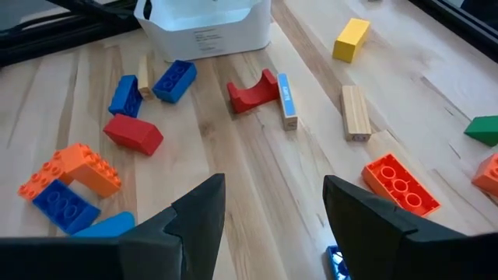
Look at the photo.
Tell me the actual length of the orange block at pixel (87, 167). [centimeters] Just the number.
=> 6.9
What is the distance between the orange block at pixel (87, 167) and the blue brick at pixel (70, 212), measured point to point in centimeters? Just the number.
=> 5.9
